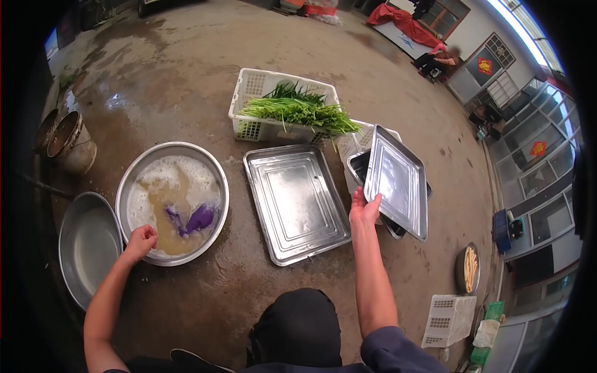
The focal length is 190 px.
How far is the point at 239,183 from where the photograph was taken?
2.240 feet

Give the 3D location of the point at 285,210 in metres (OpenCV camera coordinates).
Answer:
(-0.043, 0.069, 0.689)

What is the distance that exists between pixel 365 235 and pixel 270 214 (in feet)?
1.169

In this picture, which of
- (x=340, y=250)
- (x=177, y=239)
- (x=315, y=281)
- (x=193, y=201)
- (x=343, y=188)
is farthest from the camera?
(x=343, y=188)

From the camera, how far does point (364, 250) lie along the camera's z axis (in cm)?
39.9

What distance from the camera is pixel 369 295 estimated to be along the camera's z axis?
0.337 metres

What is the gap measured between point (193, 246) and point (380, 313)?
1.736ft

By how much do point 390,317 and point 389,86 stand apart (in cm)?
179.6

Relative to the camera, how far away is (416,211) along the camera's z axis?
637 mm

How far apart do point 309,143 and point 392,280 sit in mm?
722

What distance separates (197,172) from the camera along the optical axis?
1.926 ft

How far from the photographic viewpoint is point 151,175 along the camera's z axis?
1.695ft

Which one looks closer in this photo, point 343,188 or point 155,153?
point 155,153

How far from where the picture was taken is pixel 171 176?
547 mm

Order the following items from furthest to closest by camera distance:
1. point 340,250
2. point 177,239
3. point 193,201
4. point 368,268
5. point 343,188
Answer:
point 343,188, point 340,250, point 193,201, point 177,239, point 368,268

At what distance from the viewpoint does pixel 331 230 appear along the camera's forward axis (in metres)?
0.715

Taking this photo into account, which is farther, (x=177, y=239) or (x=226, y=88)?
(x=226, y=88)

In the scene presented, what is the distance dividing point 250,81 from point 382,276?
0.912 metres

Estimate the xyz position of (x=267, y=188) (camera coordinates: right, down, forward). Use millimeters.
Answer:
(-109, -9, 698)

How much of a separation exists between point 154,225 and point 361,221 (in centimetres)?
60.8

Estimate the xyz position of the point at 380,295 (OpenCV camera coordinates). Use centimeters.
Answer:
(17.2, 21.6, 32.4)

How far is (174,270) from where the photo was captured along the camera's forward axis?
1.603ft

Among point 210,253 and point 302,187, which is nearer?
point 210,253
